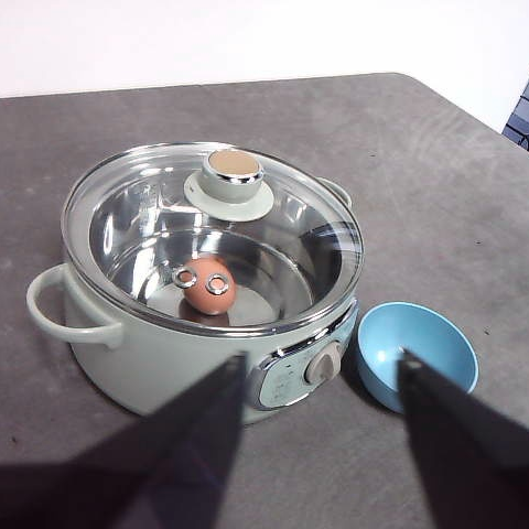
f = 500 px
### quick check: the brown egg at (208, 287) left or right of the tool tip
Left

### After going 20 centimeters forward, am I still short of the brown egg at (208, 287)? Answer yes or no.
Yes

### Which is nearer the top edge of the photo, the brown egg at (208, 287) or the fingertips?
The brown egg at (208, 287)

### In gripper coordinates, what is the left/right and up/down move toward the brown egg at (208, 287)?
9.9 centimeters left / 9.8 centimeters down

